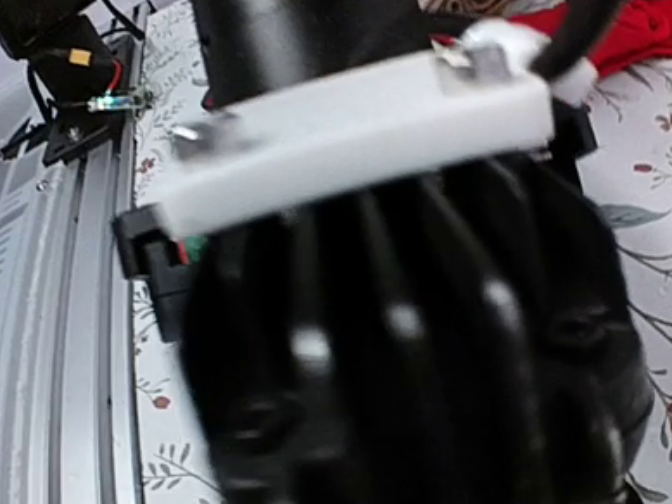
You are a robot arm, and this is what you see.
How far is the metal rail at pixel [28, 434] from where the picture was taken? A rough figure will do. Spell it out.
Nine inches.
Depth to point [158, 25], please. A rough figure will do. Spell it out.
Twenty-two inches.
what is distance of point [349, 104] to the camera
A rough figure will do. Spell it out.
Two inches.
